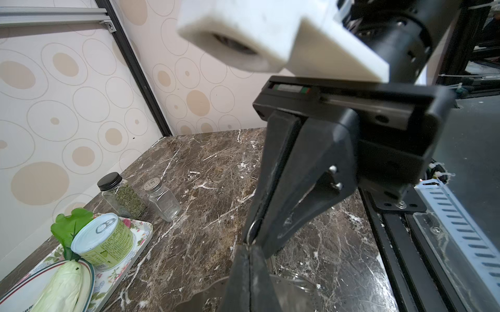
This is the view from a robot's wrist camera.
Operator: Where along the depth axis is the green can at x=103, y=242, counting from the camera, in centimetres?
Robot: About 29.7 centimetres
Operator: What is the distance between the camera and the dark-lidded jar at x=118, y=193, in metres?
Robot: About 0.374 metres
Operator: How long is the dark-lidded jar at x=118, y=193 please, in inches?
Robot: About 4.4 inches
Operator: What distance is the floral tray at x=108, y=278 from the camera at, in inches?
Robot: About 12.1 inches
